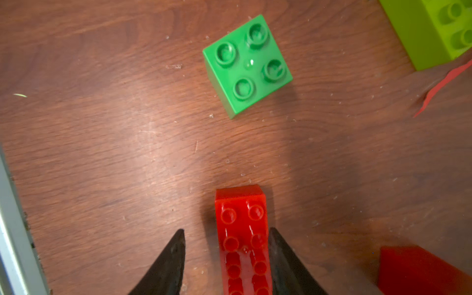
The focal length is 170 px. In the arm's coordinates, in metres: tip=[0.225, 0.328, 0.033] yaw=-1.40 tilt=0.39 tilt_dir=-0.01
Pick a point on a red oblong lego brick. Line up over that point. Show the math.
Red oblong lego brick: at (241, 230)
Going straight down, the gripper lands at: (228, 236)
Error right in the picture ≈ 0.008 m
Error up in the picture ≈ 0.003 m
Picture right, in the arm's axes = (cos(yaw), sin(yaw)) = (cos(-1.40), sin(-1.40)) = (0.170, -0.985)
Picture up, in the arm's axes = (-sin(yaw), cos(yaw)) = (0.985, 0.170)
Move = error right × picture right + error up × picture up = 0.008 × (0.170, -0.985) + 0.003 × (0.985, 0.170) = (0.004, -0.007) m
Goal = tip + move = (0.225, 0.328) + (0.004, -0.007) = (0.229, 0.321) m
Length of the move = √(0.004² + (-0.007)²) = 0.008 m
Lined up before the move (within 0.02 m)? 0.008 < 0.02, so yes
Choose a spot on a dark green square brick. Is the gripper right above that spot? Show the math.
Dark green square brick: at (247, 64)
Going straight down, the gripper lands at: (228, 236)
Error right in the picture ≈ 0.007 m
Error up in the picture ≈ 0.086 m
Picture right, in the arm's axes = (cos(yaw), sin(yaw)) = (cos(-1.40), sin(-1.40)) = (0.170, -0.985)
Picture up, in the arm's axes = (-sin(yaw), cos(yaw)) = (0.985, 0.170)
Move = error right × picture right + error up × picture up = 0.007 × (0.170, -0.985) + 0.086 × (0.985, 0.170) = (0.086, 0.008) m
Goal = tip + move = (0.225, 0.328) + (0.086, 0.008) = (0.311, 0.336) m
Length of the move = √(0.086² + 0.008²) = 0.086 m
Lined up (within 0.02 m)? 0.086 ≥ 0.02, so no
